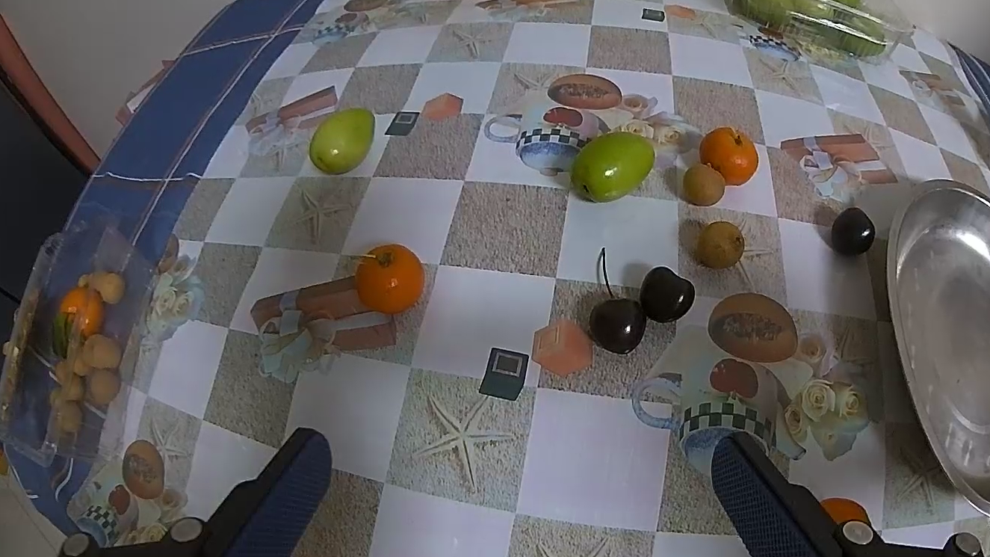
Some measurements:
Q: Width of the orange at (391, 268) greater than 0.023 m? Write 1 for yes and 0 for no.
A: 1
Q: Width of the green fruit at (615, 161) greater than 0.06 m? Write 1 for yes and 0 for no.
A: 0
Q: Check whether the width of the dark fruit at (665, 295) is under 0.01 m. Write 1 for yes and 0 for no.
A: 0
